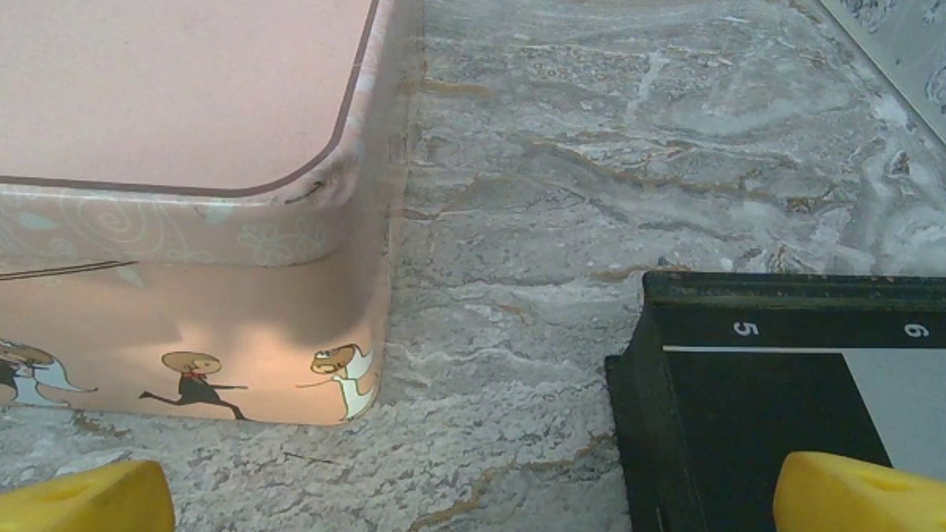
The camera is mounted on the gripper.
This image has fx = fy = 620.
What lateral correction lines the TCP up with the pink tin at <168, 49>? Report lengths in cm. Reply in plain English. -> The arm's lateral step to align the jaws with the pink tin at <168, 49> is 5.6 cm left.
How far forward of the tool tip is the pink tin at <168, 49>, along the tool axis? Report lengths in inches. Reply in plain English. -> The along-axis distance from the fingertips to the pink tin at <168, 49> works out to 1.9 in.
